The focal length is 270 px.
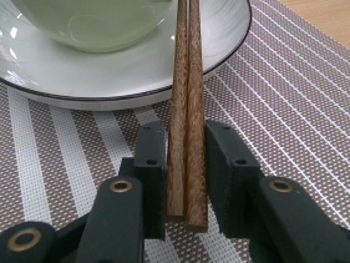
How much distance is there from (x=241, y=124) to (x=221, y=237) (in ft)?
0.22

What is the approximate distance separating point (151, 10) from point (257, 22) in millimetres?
108

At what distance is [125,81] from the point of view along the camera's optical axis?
16.5 centimetres

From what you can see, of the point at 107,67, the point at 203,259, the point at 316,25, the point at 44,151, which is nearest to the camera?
the point at 203,259

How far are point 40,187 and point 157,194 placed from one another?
0.08 meters

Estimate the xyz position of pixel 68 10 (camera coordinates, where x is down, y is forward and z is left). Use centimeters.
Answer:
(-6.2, 13.4, 5.4)

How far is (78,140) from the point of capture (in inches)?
5.70

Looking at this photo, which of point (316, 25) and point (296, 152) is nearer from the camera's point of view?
point (296, 152)

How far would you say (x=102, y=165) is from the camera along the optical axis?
0.447 ft

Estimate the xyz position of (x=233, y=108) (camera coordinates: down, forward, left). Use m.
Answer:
(-0.013, 0.164, -0.035)

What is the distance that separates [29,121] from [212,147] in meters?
0.12

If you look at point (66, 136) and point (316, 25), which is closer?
point (66, 136)

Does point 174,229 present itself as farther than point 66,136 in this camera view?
No

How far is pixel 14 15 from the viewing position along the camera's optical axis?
189 millimetres

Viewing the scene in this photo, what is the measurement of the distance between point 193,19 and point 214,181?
98 mm

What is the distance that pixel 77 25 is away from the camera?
0.14 meters

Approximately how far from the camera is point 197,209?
7.8 centimetres

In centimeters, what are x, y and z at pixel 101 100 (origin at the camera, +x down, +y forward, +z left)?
(-1.4, 12.1, 3.4)

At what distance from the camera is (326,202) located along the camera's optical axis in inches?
5.13

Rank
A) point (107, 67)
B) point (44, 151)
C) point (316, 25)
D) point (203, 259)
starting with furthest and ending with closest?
1. point (316, 25)
2. point (107, 67)
3. point (44, 151)
4. point (203, 259)

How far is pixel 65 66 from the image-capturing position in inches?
6.69

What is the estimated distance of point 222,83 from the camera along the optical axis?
17.7cm

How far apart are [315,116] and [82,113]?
0.448 feet
